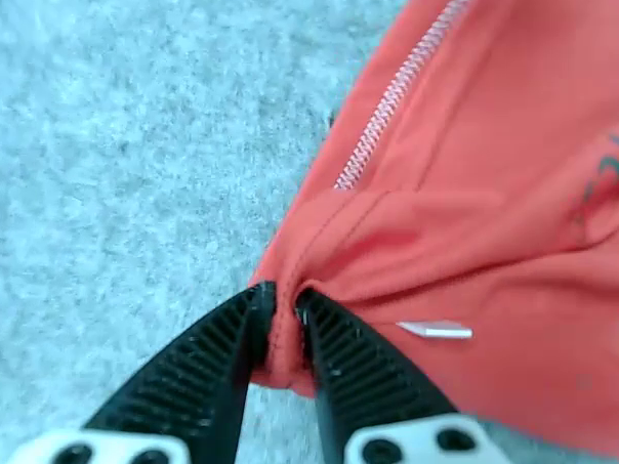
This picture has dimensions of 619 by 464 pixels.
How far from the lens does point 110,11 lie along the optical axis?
0.162 metres

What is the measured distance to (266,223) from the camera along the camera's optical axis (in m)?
0.167

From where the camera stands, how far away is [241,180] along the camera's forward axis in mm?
166

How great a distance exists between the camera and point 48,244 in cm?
16.3

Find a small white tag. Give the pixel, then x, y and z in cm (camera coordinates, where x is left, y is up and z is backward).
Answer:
(437, 332), at (-3.9, -3.1, -14.4)

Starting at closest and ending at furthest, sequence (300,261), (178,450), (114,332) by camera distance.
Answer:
(178,450) → (300,261) → (114,332)

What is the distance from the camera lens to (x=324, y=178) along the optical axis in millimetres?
151

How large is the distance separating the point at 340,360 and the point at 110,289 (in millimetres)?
102

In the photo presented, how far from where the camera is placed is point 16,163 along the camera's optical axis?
0.530 feet

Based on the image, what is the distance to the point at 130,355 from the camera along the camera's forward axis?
0.547 feet

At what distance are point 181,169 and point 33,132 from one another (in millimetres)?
53

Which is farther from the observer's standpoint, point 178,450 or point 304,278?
point 304,278

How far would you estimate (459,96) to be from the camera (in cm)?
15.0

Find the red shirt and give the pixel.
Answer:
(478,185)

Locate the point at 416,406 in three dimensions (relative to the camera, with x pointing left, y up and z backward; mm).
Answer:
(-19, -32, -86)

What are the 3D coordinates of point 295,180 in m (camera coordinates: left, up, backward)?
(0.005, 0.018, -0.167)

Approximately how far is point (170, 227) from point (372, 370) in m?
0.098

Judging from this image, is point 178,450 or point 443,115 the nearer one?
point 178,450

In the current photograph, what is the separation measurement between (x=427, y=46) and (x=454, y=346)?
0.314ft
